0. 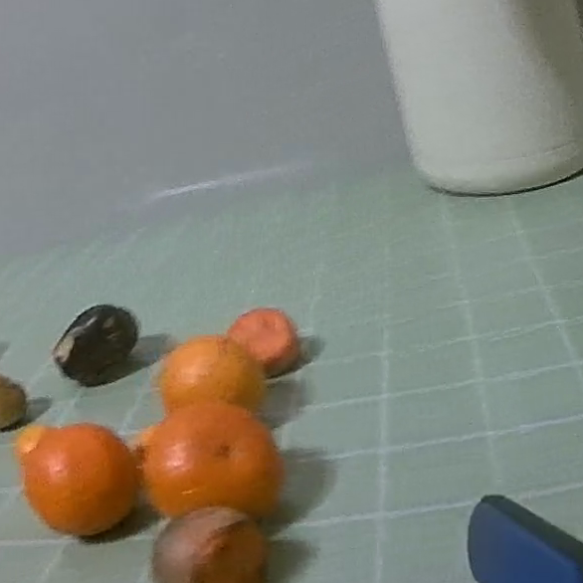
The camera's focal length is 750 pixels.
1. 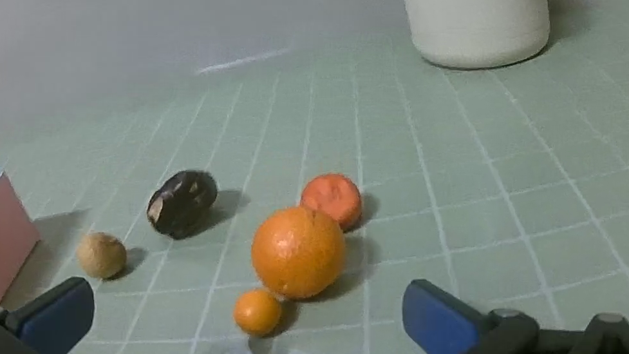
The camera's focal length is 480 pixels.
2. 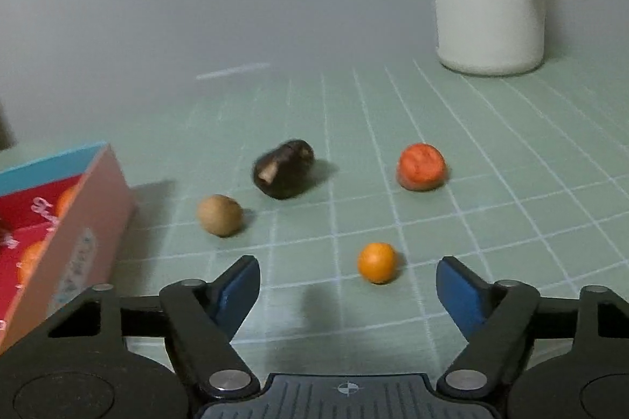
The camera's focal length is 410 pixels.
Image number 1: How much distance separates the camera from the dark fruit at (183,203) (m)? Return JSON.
{"answer_m": 0.264}

